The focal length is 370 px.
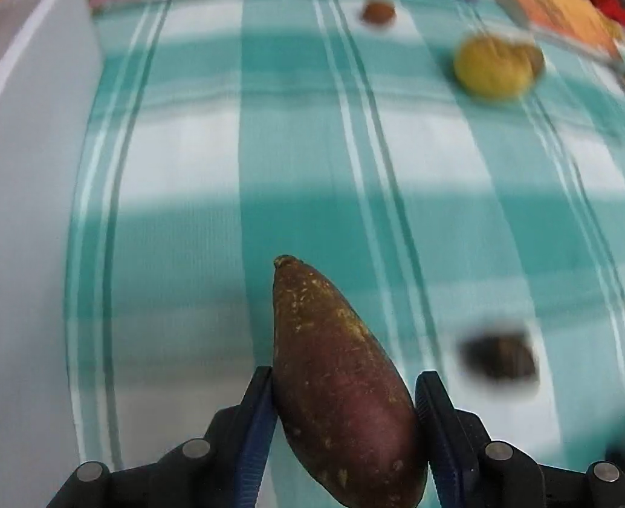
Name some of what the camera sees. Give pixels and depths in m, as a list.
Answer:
- sweet potato (344,402): 0.090 m
- yellow fruit (495,63): 0.235 m
- green checked cloth (241,166): 0.221 m

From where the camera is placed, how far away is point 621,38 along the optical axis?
665mm

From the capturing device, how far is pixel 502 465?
0.06 meters

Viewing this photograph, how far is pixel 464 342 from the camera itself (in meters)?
0.19

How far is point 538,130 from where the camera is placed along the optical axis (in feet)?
0.88

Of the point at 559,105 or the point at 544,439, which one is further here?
the point at 559,105

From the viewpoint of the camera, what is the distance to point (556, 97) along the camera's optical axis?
298 mm

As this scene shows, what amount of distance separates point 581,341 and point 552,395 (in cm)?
4.6

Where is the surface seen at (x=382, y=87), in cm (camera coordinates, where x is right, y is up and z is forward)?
(5.1, 12.8, 26.4)

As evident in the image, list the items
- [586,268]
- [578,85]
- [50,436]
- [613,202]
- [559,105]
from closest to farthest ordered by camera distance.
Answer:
[50,436], [586,268], [613,202], [559,105], [578,85]

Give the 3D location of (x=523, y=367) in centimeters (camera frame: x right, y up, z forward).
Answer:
(12.2, -6.5, 18.4)

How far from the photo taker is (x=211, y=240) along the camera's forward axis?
20.0 cm

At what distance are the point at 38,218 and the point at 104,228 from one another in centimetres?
4.3

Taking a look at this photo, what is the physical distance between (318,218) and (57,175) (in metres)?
0.17

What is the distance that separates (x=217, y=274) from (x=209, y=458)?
13.0 centimetres

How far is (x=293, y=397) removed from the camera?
0.319 ft

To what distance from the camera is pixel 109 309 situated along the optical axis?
17.9 centimetres
